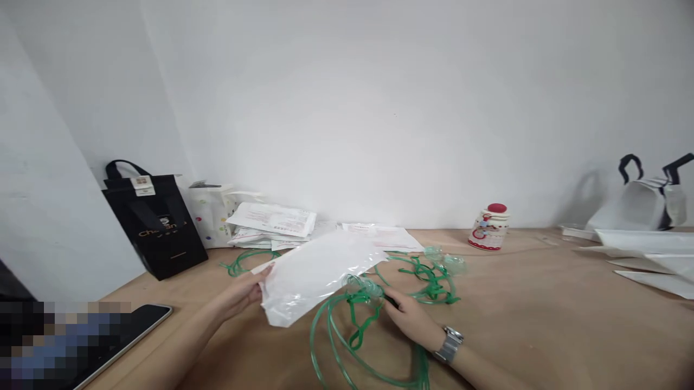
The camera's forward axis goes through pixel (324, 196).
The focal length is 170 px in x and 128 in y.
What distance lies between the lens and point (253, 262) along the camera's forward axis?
48.7 centimetres

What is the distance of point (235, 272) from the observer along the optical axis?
44.1 cm

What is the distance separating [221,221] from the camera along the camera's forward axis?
0.532 meters

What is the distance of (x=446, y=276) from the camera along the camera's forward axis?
412 mm

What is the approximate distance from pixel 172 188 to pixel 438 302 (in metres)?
0.678

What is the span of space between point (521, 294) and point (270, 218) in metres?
0.621

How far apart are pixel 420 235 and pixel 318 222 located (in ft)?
1.237

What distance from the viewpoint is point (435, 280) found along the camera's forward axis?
1.282 ft

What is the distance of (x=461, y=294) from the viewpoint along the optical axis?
0.361 meters

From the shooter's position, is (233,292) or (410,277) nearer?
(233,292)

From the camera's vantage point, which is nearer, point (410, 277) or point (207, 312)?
point (207, 312)

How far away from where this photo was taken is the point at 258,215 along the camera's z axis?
0.528m

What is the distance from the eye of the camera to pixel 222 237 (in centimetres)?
54.3

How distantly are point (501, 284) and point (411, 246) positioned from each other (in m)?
0.209

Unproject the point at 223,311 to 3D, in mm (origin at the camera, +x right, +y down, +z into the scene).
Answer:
(-156, 236, 264)

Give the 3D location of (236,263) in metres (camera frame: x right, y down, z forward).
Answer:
(-0.246, 0.248, 0.476)

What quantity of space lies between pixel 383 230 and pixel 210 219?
58.7 cm

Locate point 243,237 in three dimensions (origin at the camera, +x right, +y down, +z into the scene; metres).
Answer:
(-0.238, 0.161, 0.503)

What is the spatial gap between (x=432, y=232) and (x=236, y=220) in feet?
2.269

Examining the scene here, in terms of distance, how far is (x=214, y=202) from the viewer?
0.516m
